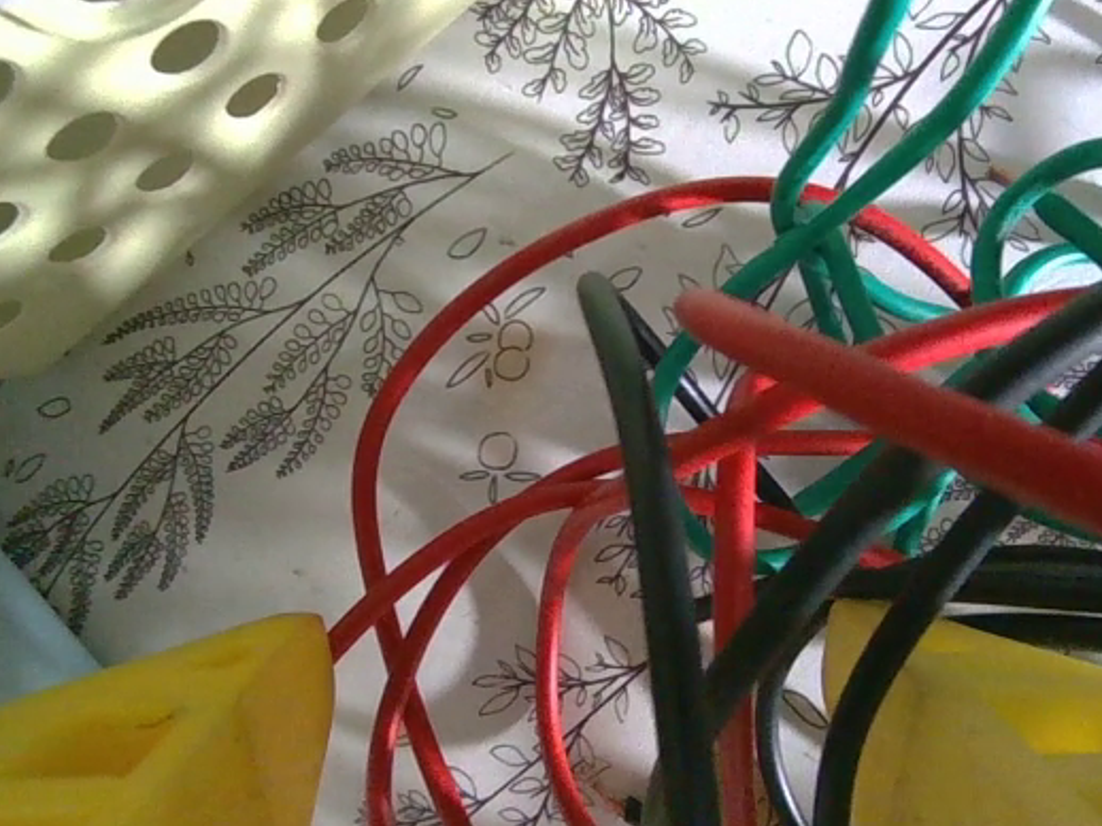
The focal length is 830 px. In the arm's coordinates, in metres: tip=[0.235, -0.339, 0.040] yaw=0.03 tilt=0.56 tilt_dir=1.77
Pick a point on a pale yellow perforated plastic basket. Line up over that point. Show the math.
Pale yellow perforated plastic basket: at (58, 147)
Going straight down, the gripper lands at: (592, 605)
Gap right in the picture ~ -0.054 m
Gap up in the picture ~ 0.056 m
Picture right, in the arm's axes = (cos(yaw), sin(yaw)) = (cos(0.03), sin(0.03)) = (1.000, 0.030)
Picture up, in the arm's axes = (-sin(yaw), cos(yaw)) = (-0.030, 1.000)
Move = gap right * picture right + gap up * picture up = -0.054 * (1.000, 0.030) + 0.056 * (-0.030, 1.000) = (-0.056, 0.054) m
Target = tip + move = (0.235, -0.339) + (-0.056, 0.054) = (0.179, -0.285) m
Length of the move = sqrt((-0.056)**2 + 0.054**2) = 0.078 m
Already lined up (within 0.02 m)? 0.078 >= 0.02, so no
